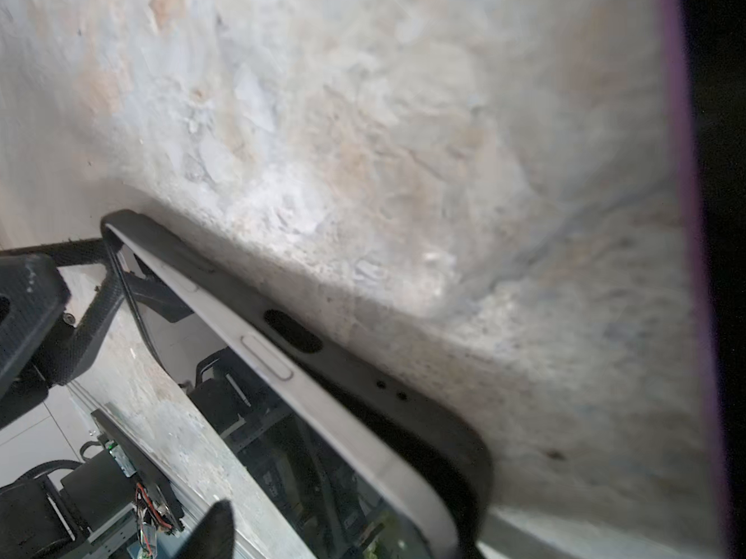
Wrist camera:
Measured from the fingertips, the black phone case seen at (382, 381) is 39 mm away.
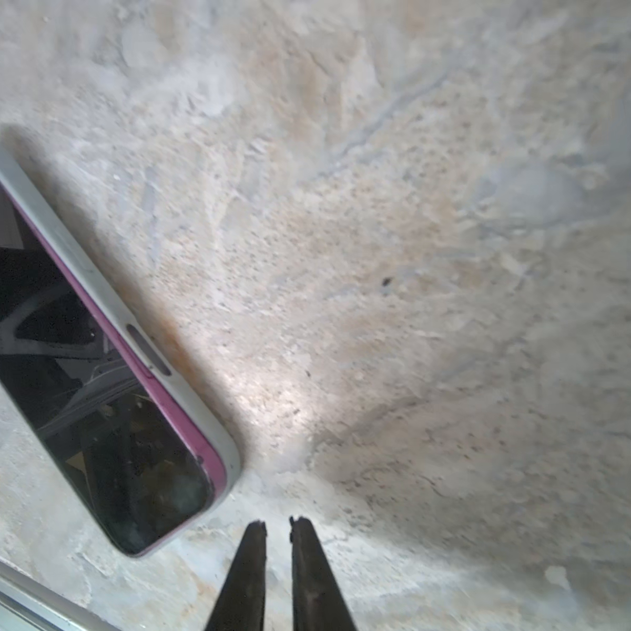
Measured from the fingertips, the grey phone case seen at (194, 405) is 47 mm away.
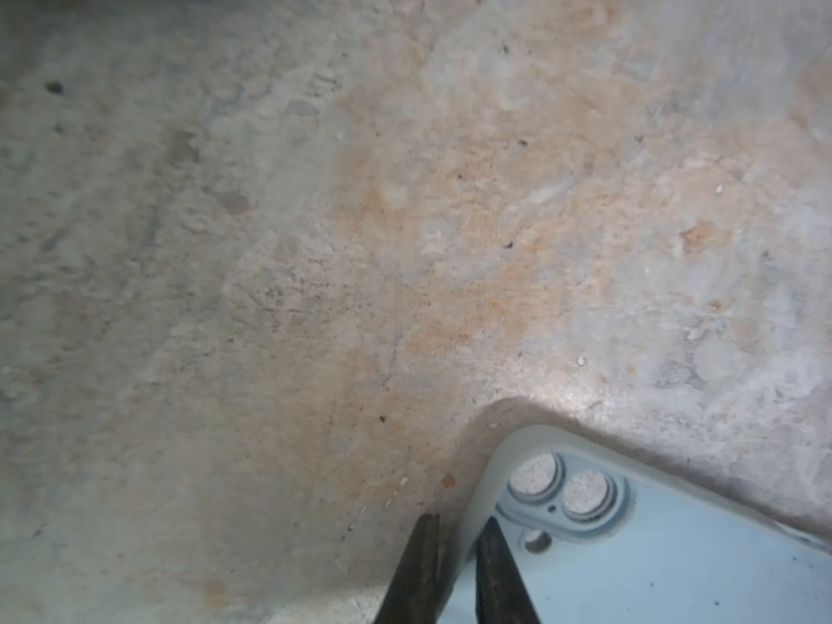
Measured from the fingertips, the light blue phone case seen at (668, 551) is 69 mm away.
